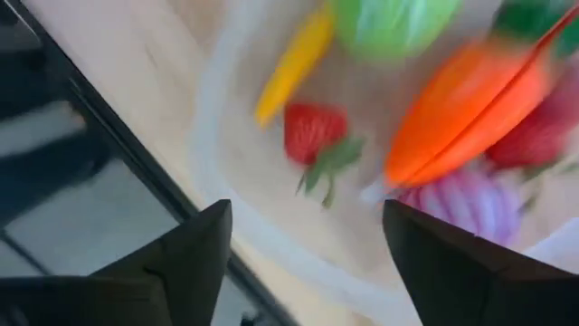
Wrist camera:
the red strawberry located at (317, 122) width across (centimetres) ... 3
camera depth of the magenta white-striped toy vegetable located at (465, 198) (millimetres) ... 141
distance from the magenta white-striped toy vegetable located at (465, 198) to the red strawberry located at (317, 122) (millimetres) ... 81
